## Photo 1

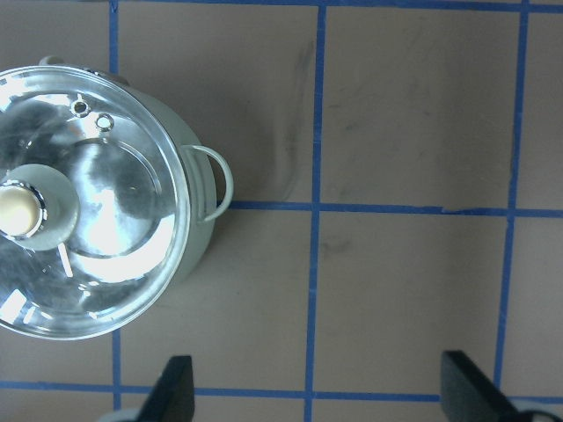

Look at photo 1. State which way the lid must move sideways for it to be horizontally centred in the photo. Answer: Right
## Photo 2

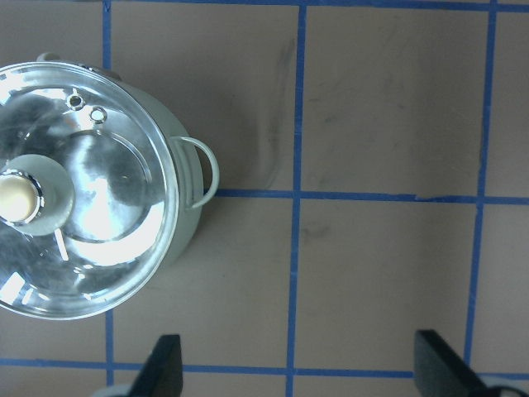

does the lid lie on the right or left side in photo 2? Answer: Left
